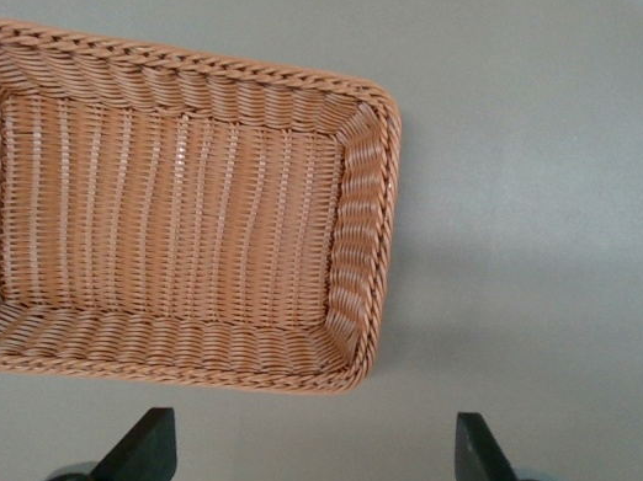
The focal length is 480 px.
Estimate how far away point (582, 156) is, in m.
0.450
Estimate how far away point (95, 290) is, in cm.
40.0
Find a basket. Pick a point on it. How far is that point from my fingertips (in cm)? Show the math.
Where the fingertips would meet: pixel (316, 437), depth: about 16.4 cm
Basket: pixel (171, 214), depth: about 40.1 cm
Ahead = object depth - fingertip depth = 40.1 - 16.4 = 23.7 cm
Right of the fingertips: about -13.6 cm
Down from the fingertips: about -9.8 cm
Straight-line distance = sqrt(ahead^2 + right^2 + down^2) = sqrt(23.7^2 + (-13.6)^2 + (-9.8)^2) = 29.0 cm
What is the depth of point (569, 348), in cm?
47.2
